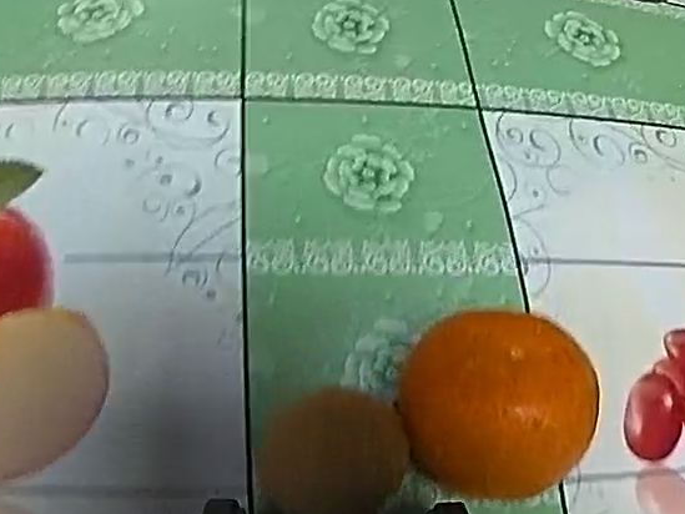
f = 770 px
Width-wise, the orange near 498,393 comes in at three centimetres.
In this image, the depth of the orange near 498,393 is roughly twelve centimetres.
